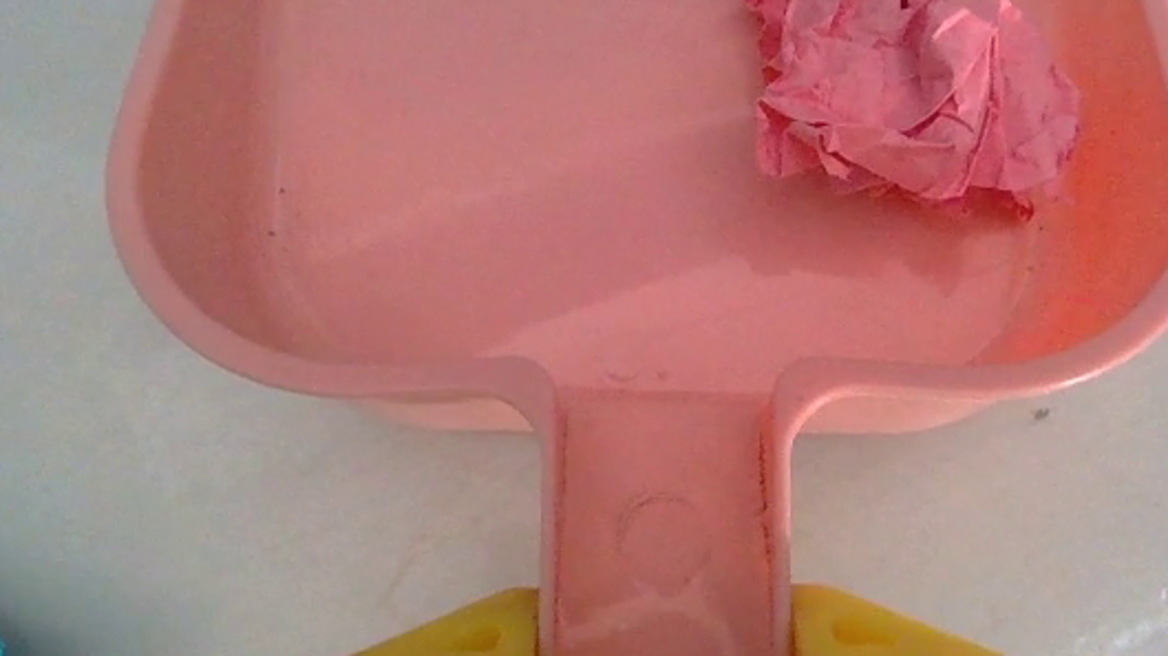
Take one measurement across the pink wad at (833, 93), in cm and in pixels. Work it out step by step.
Physical size ≈ 3.6 cm
Opposite edges: (757, 158), (944, 1)
Size in pixels = √((944 − 757)² + (158 − 1)²) = 244 px
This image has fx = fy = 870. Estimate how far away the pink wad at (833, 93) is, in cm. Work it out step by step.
Depth = focal length × physical size / size in pixels = 870 × 3.6 / 244 = 12.8 cm
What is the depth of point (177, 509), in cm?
13.5
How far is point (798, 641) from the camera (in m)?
0.08
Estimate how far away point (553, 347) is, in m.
0.14
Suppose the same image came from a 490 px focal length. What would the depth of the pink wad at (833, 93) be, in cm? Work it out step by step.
Depth = focal length × physical size / size in pixels = 490 × 3.6 / 244 = 7.2 cm
